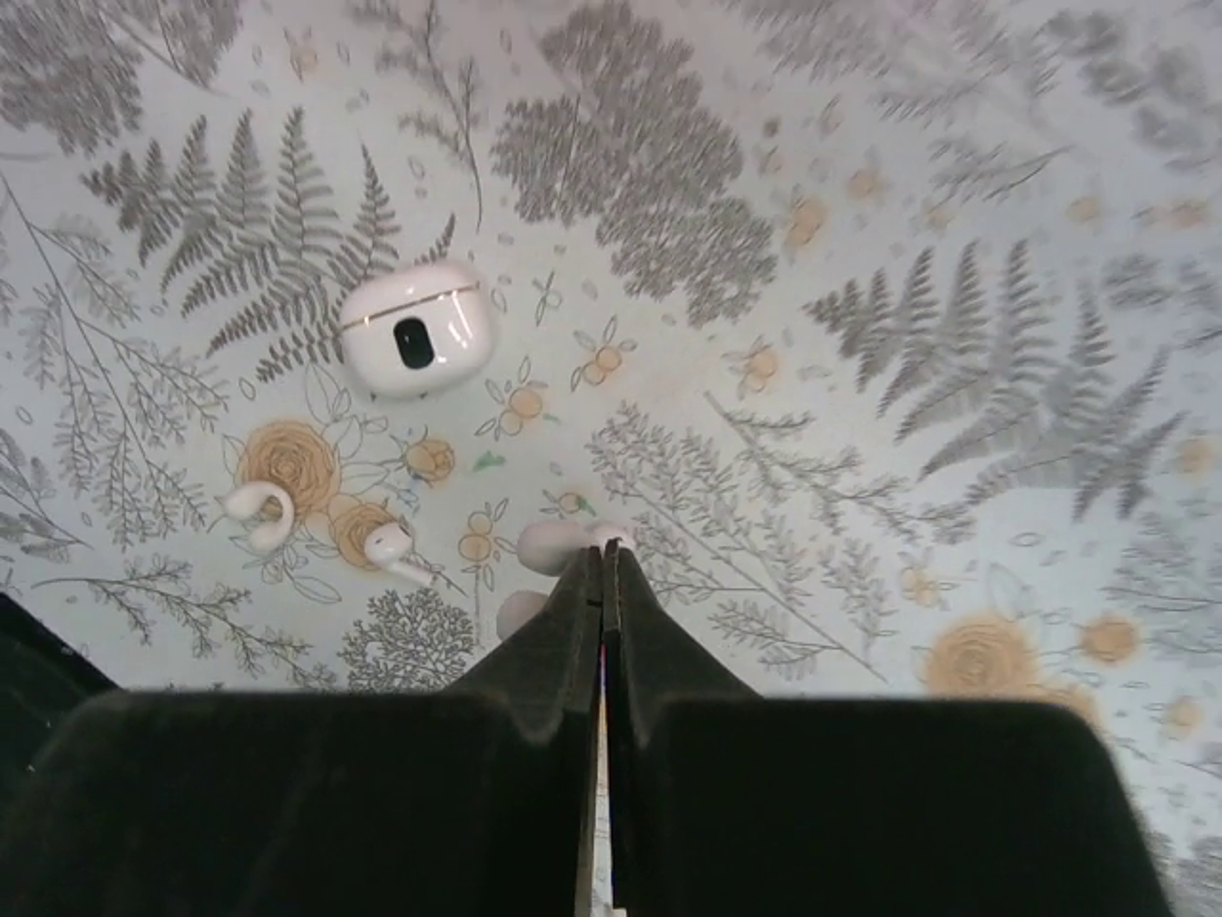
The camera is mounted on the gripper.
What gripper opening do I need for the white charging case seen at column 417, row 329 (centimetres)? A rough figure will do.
Around 6 cm across.
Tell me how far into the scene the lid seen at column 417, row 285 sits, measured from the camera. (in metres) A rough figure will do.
Looks like 0.27 m.
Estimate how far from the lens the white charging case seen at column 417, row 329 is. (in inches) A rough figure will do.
11 in, roughly.
